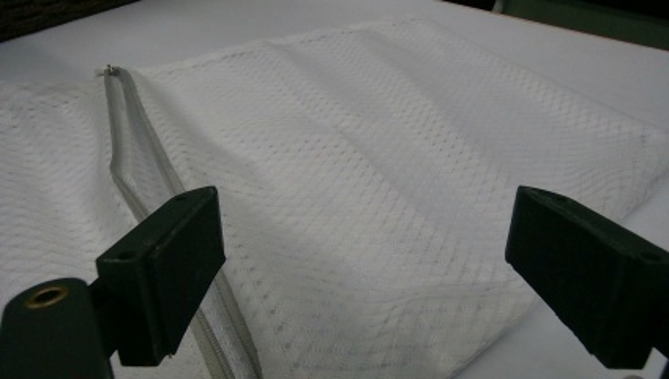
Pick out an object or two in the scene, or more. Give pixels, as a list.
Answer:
- mesh bag [379,158]

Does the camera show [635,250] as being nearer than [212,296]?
Yes

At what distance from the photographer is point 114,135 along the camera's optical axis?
0.666ft

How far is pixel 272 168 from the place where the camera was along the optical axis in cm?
20.0

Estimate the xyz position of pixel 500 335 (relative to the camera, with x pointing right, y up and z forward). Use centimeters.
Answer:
(6.8, -5.9, 13.8)

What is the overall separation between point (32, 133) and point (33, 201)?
0.203 ft

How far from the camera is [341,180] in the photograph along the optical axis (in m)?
0.194

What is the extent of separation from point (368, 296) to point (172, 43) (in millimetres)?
288

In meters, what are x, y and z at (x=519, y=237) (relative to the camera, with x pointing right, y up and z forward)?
(0.051, -0.013, 0.093)

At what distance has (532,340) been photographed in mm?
138

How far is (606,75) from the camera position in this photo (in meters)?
0.297

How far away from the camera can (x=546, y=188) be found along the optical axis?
0.197 meters

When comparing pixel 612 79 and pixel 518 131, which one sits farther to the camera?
pixel 612 79

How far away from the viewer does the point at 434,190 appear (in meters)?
0.193

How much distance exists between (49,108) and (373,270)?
23.9 centimetres

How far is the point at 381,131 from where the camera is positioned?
22.7cm

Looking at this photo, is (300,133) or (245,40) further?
(245,40)

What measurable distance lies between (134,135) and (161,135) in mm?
16
